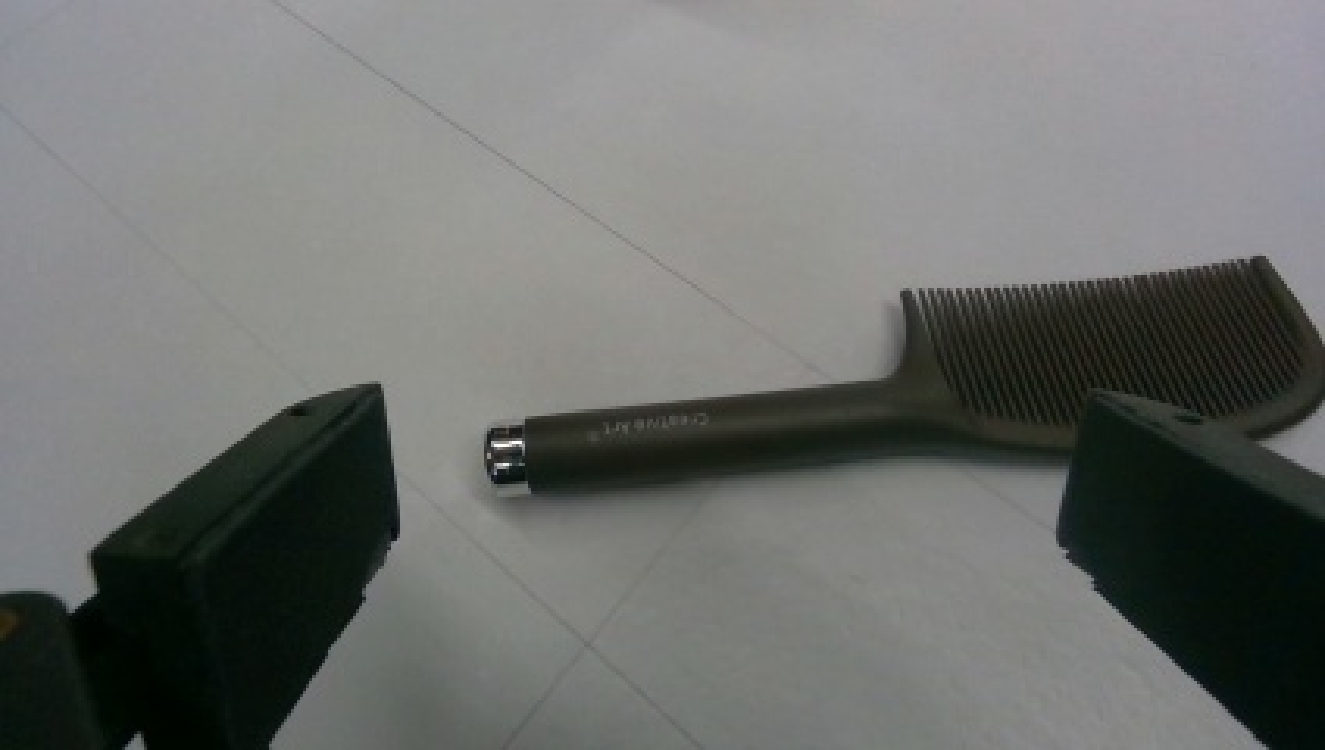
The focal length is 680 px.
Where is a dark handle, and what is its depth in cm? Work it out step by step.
Pixel: (829, 423)
Edge pixels: (524, 457), (950, 412)
Apparent size = sqrt((950 - 524)^2 + (457 - 412)^2) = 428 px
Physical size ≈ 10.5 cm
Depth = focal length * physical size / apparent size = 680 * 10.5 / 428 = 16.7 cm
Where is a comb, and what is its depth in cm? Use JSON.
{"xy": [1195, 335], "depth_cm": 18.0}
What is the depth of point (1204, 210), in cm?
19.8
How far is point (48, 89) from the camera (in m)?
0.238
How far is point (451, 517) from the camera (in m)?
0.177
